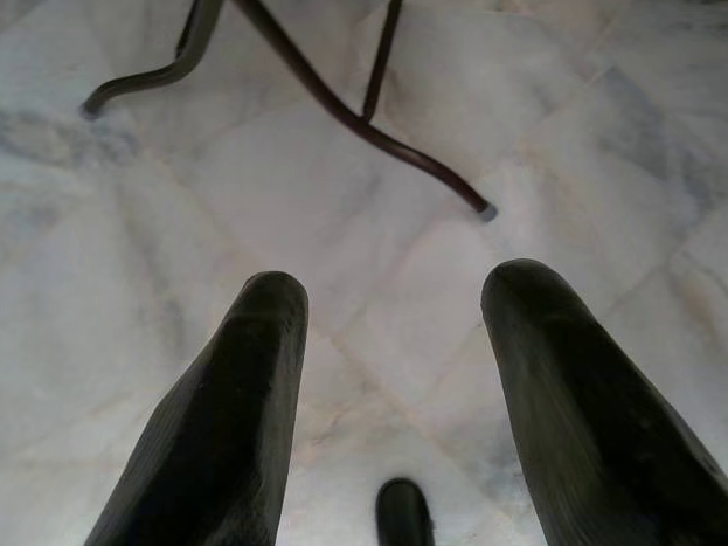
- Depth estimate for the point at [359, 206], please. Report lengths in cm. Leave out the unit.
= 69.3
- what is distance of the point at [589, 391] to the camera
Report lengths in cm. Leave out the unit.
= 6.2
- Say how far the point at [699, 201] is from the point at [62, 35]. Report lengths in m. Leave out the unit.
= 1.078
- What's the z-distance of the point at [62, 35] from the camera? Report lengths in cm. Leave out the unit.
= 80.3
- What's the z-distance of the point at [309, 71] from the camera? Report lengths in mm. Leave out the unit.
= 509
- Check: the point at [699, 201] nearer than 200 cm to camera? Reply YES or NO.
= YES
